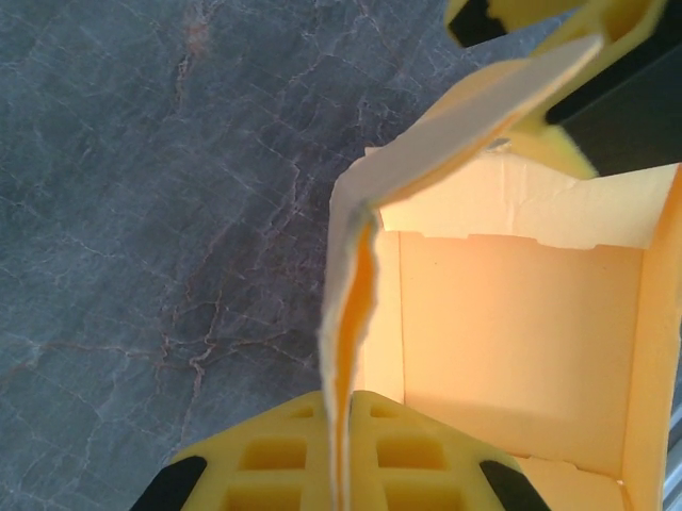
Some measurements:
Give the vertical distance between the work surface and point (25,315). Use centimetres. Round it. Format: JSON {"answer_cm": 0}
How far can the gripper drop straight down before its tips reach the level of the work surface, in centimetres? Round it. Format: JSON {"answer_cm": 12}
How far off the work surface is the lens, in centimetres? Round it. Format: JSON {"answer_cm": 21}
